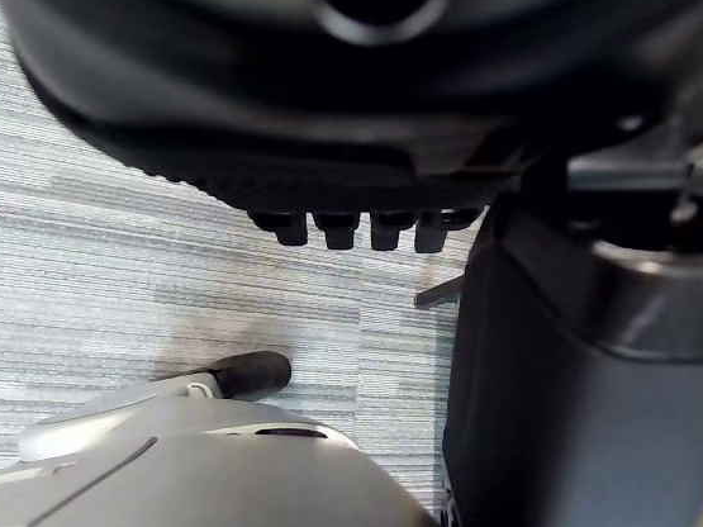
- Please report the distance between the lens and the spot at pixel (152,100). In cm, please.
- 4.5 cm.
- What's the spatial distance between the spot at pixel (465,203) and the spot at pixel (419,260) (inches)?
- 23.1 in.
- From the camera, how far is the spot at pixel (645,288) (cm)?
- 3.5 cm.
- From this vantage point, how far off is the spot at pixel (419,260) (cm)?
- 64.0 cm.
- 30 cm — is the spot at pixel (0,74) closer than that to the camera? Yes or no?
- No.
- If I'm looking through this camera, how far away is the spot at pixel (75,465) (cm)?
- 10.7 cm.
